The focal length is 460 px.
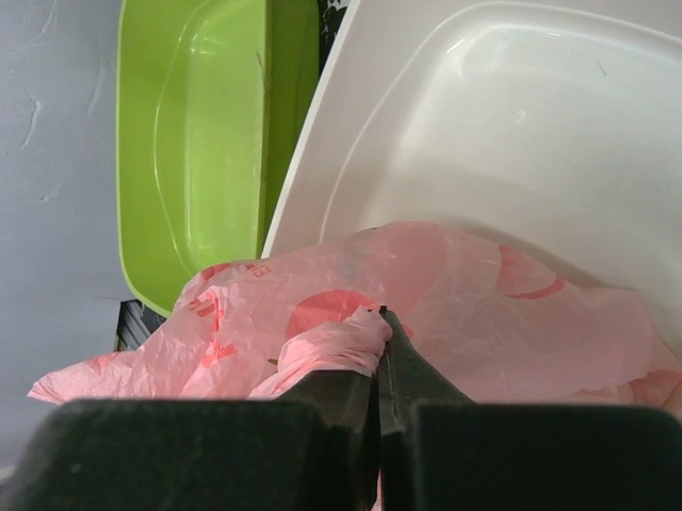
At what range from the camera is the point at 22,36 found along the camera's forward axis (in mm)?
521

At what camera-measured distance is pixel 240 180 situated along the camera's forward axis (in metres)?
0.520

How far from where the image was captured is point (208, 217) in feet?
1.864

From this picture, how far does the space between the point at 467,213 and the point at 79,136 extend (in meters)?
0.512

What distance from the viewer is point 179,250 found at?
23.08 inches

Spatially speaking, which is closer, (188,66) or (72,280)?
(188,66)

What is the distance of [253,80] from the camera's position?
1.622 feet

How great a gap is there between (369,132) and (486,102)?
8.6 centimetres

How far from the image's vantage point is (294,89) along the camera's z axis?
1.266ft

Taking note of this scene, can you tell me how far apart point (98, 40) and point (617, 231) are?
1.927 feet

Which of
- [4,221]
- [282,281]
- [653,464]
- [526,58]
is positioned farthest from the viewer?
[4,221]

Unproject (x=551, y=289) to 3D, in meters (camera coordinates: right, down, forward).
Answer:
(0.109, 0.017, 0.230)

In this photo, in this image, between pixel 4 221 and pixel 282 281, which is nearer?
pixel 282 281

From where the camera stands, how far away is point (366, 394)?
3.22 inches

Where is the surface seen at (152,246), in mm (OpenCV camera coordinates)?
(-223, -11, 572)

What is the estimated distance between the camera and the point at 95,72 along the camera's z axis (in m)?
0.576

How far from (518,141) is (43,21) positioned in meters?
0.522

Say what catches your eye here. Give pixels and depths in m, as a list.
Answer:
- bag (537,309): 0.213 m
